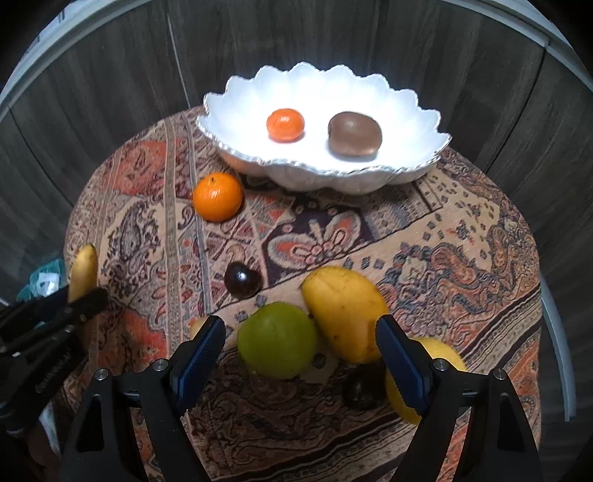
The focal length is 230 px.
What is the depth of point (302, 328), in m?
0.126
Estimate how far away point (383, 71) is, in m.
0.389
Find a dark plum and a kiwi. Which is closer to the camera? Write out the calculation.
Dark plum: at (242, 280), depth ≈ 15.9 cm
Kiwi: at (355, 132), depth ≈ 20.8 cm
Compare the depths: 15.9 < 20.8
Answer: dark plum
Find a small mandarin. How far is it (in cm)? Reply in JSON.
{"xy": [285, 123], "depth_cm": 23.2}
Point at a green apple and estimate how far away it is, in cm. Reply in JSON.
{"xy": [277, 345], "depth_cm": 11.7}
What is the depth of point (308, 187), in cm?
17.8
